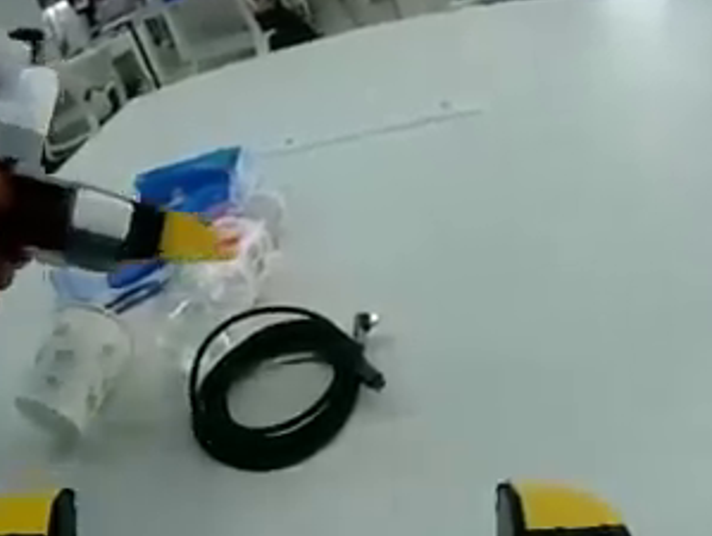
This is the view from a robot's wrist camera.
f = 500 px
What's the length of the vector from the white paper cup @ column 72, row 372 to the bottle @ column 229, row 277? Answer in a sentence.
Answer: The real-world distance between the white paper cup @ column 72, row 372 and the bottle @ column 229, row 277 is approximately 13.1 centimeters.
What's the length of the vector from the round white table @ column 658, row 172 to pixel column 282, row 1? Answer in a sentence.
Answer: The real-world distance between the round white table @ column 658, row 172 and pixel column 282, row 1 is approximately 266.7 centimeters.
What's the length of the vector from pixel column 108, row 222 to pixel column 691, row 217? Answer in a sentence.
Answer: The real-world distance between pixel column 108, row 222 and pixel column 691, row 217 is approximately 40.1 centimeters.
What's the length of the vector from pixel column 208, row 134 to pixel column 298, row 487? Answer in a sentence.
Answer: The real-world distance between pixel column 208, row 134 and pixel column 298, row 487 is approximately 60.4 centimeters.
